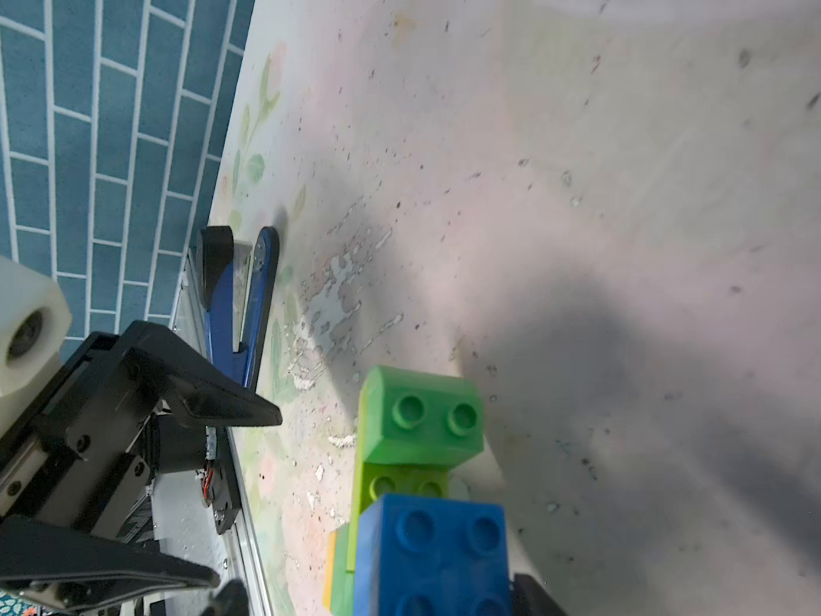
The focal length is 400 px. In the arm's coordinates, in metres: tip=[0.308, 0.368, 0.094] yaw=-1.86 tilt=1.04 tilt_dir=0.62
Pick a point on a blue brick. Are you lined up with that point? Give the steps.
Blue brick: at (435, 569)
Spot straight below the gripper: (556, 531)
Offset right in the picture ≈ 0.017 m (measured in the arm's xy plane; from this camera angle, the point appears left of the landing spot)
Offset up in the picture ≈ 0.009 m (measured in the arm's xy plane; from this camera angle, the point appears below the landing spot)
Picture right, in the arm's axes = (cos(yaw), sin(yaw)) = (cos(-1.86), sin(-1.86)) = (-0.285, -0.958)
Picture up, in the arm's axes = (-sin(yaw), cos(yaw)) = (0.958, -0.285)
Move = offset right × picture right + offset up × picture up = 0.017 × (-0.285, -0.958) + 0.009 × (0.958, -0.285) = (0.004, -0.019) m
Goal = tip + move = (0.308, 0.368) + (0.004, -0.019) = (0.312, 0.349) m
Distance to move = √(0.004² + (-0.019)²) = 0.019 m
Lined up (within 0.02 m)? 0.019 < 0.02, so yes
